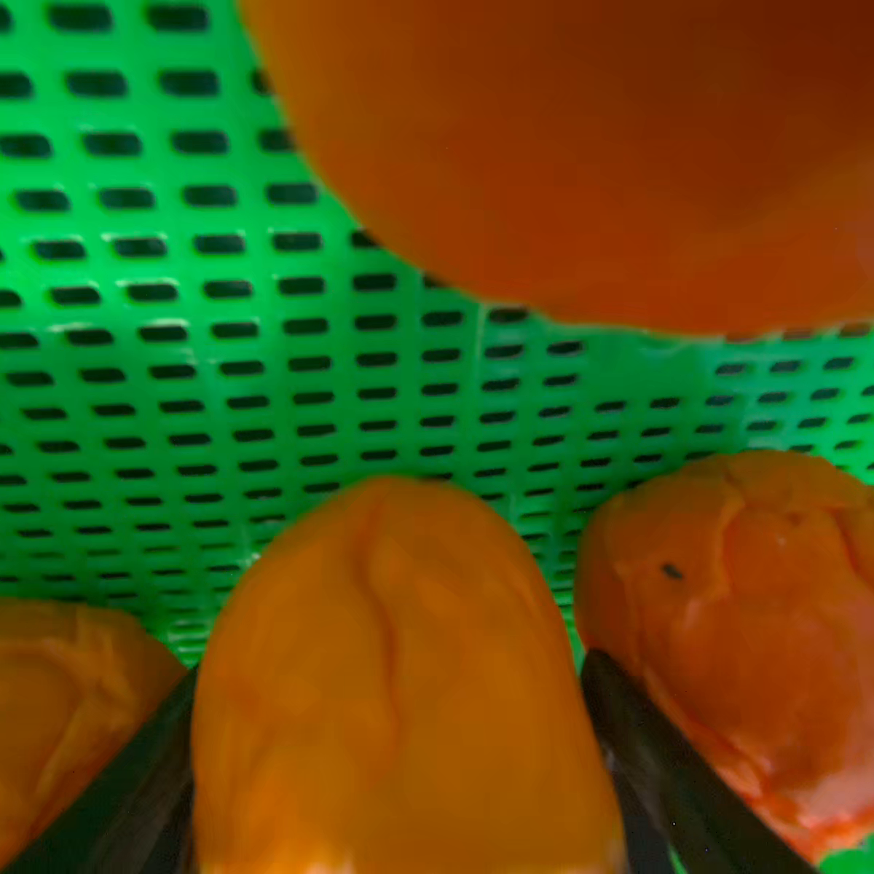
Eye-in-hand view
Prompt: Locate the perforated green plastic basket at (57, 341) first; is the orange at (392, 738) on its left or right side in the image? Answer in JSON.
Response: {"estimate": "right"}

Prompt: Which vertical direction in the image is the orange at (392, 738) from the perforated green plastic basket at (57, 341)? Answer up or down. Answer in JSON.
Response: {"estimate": "down"}

